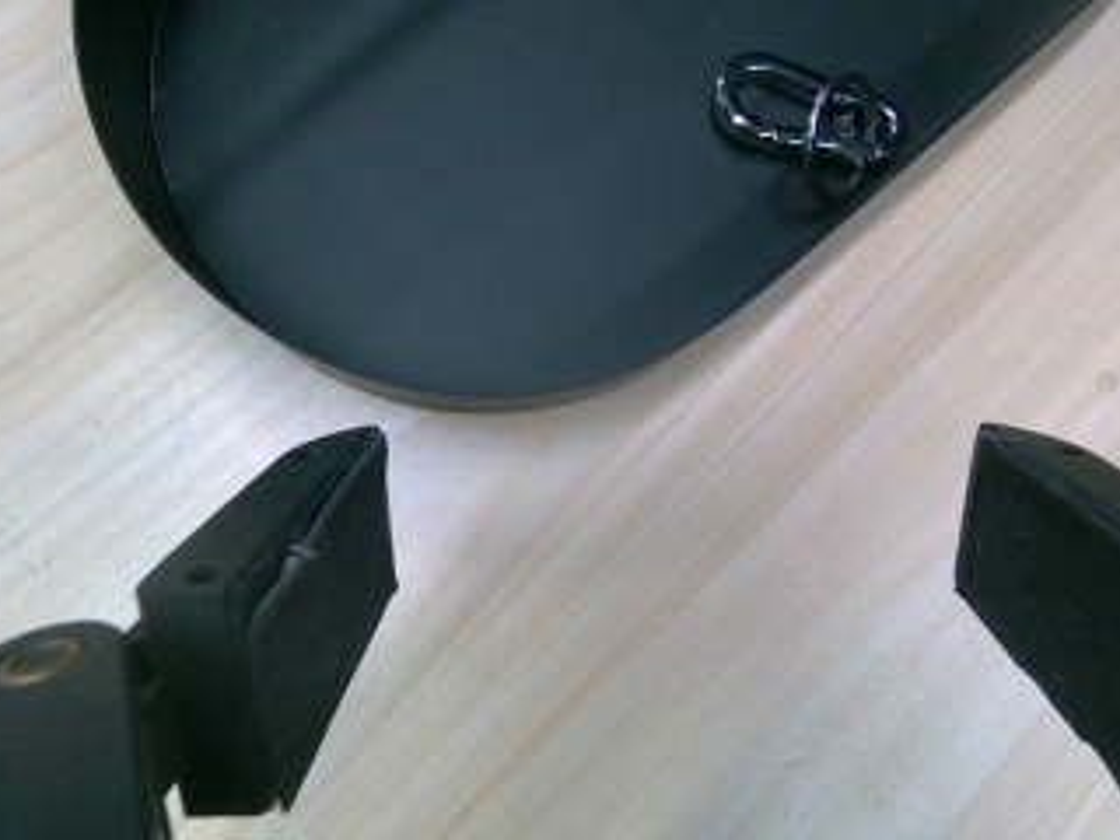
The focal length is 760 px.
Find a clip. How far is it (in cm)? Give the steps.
Location: (852, 134)
Opposite edges: (731, 63), (879, 163)
Apparent span = √((879 − 731)² + (163 − 63)²) = 179 px
Actual span ≈ 4.4 cm
Distance = focal length × actual span ÷ apparent span = 760 × 4.4 ÷ 179 = 18.7 cm
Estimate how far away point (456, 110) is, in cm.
18.0
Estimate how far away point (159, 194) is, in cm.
16.1
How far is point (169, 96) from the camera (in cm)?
17.0
